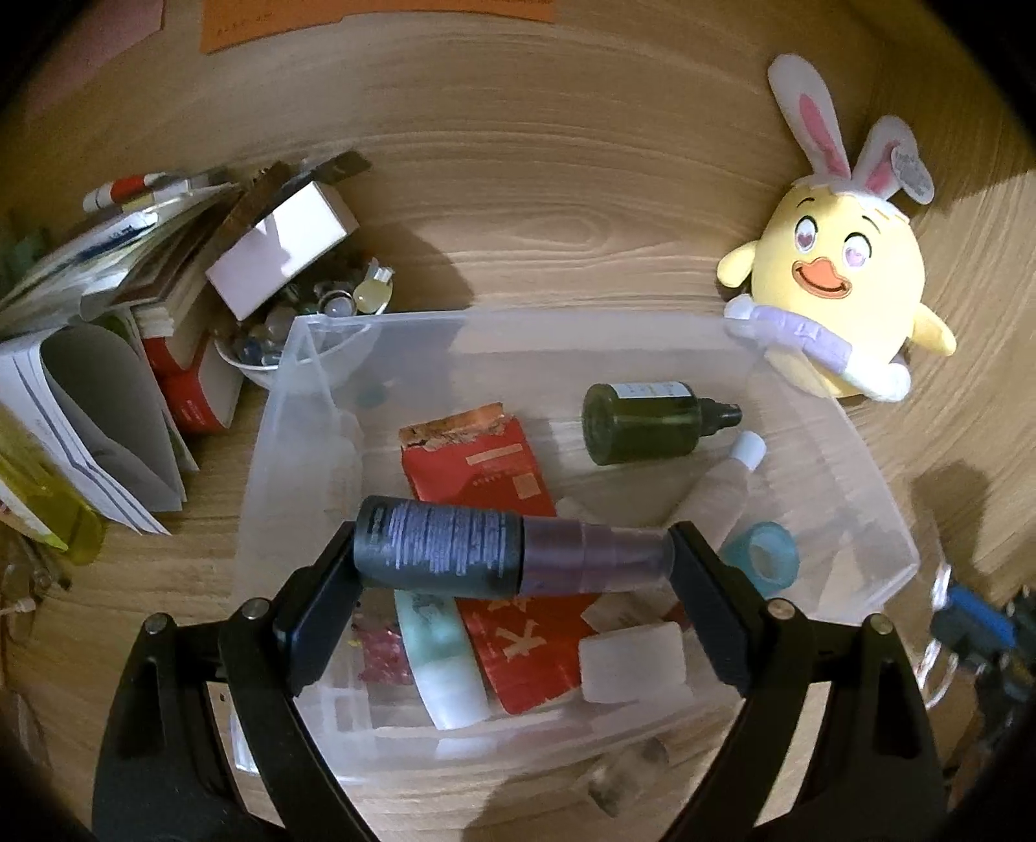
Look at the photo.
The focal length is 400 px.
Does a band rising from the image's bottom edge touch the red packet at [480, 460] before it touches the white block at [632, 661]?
no
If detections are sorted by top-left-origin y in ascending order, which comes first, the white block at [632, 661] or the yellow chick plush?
the yellow chick plush
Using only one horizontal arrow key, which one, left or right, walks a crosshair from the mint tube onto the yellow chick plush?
right
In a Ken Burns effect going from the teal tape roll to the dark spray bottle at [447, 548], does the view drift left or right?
left
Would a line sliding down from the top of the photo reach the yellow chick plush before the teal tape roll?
yes
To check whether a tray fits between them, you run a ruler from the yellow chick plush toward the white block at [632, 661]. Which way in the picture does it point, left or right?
left
